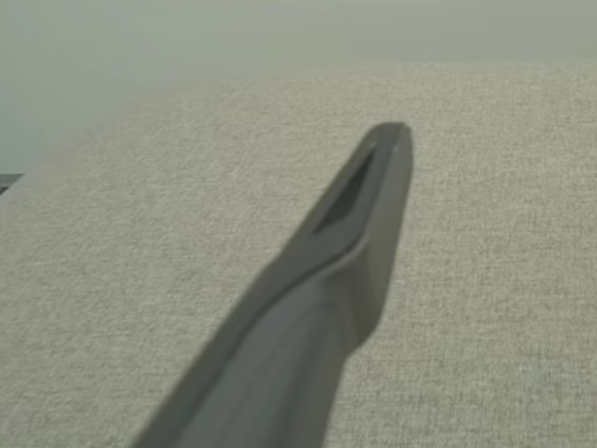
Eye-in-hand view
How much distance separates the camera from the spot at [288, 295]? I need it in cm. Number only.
8.0
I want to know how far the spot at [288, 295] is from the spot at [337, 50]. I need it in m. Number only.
0.763
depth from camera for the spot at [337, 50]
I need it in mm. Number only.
812
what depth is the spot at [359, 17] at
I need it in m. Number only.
0.781
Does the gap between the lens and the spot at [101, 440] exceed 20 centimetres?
Yes
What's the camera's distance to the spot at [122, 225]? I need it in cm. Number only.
38.2
